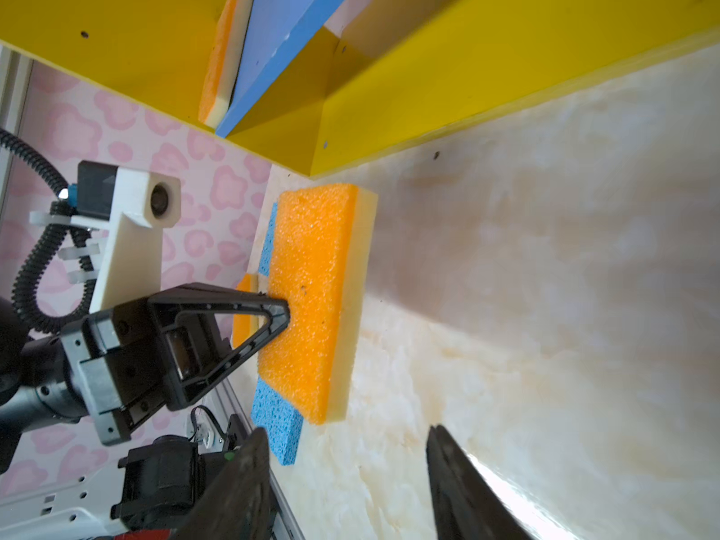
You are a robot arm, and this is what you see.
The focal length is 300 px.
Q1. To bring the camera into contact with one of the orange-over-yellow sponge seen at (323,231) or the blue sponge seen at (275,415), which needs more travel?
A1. the blue sponge

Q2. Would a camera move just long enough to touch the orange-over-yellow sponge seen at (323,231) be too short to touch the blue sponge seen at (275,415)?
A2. yes

